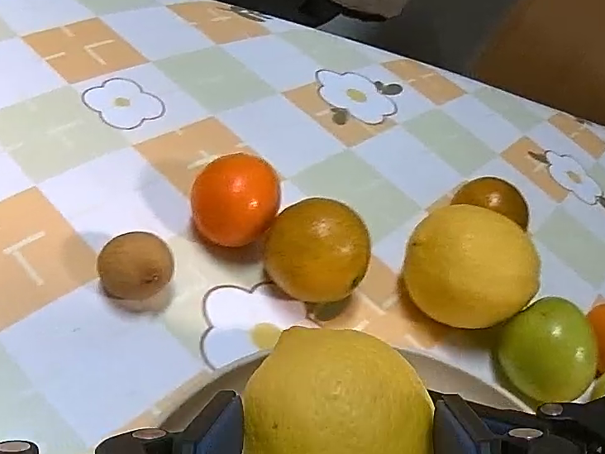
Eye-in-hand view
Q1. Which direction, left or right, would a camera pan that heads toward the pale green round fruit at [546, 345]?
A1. right

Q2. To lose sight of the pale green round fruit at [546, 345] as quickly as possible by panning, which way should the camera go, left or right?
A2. left

